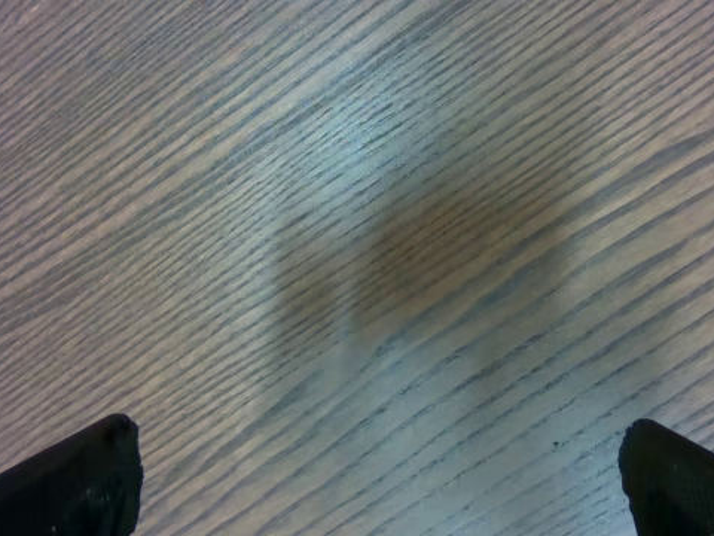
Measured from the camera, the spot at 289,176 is 18.1 centimetres away.
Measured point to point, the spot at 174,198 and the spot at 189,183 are 0.8 centimetres apart.
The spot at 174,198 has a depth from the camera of 18.9 centimetres.
